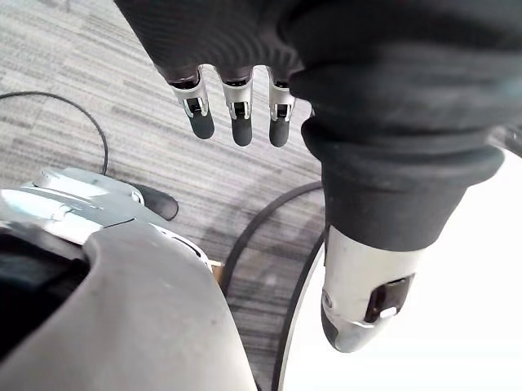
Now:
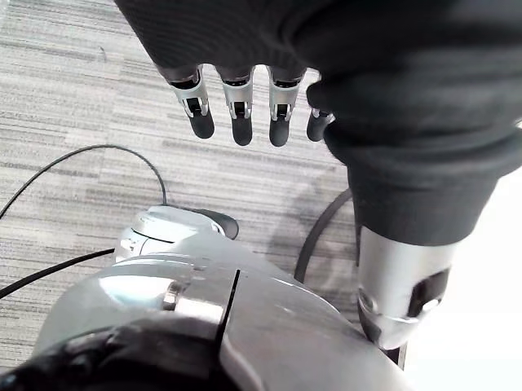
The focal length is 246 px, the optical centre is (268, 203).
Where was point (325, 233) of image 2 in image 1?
[262, 228]
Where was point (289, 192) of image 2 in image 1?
[236, 184]
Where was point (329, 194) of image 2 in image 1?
[271, 193]
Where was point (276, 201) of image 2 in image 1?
[221, 190]
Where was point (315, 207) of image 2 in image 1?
[257, 203]
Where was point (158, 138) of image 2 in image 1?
[108, 103]
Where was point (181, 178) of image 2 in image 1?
[125, 149]
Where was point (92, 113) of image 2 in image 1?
[39, 60]
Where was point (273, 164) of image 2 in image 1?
[225, 155]
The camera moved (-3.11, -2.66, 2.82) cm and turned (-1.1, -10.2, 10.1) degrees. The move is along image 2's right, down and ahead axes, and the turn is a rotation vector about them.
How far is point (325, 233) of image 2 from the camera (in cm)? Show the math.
Match in image 1: (262, 228)
Lens distortion: small
With the camera's turn undone = (262, 228) rotated by (1.1, 10.2, -10.1) degrees = (310, 220)
Parallax in x = 310 - 325 = -15 px
Pixels from centre = 310 - 268 = 42 px
Depth = (focal length * move right - pixels from centre * move ahead) / parallax = (246 * (-3.11) - 42 * 2.82) / (-15) = (-765.06 - 118.44) / (-15) = -883.5 / (-15) = 58.9 cm
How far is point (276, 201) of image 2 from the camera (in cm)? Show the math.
Match in image 1: (221, 190)
Lens distortion: small
With the camera's turn undone = (221, 190) rotated by (1.1, 10.2, -10.1) degrees = (263, 190)
Parallax in x = 263 - 276 = -13 px
Pixels from centre = 263 - 268 = -5 px
Depth = (focal length * move right - pixels from centre * move ahead) / parallax = (246 * (-3.11) - (-5) * 2.82) / (-13) = (-765.06 - (-14.1)) / (-13) = -750.96 / (-13) = 57.8 cm
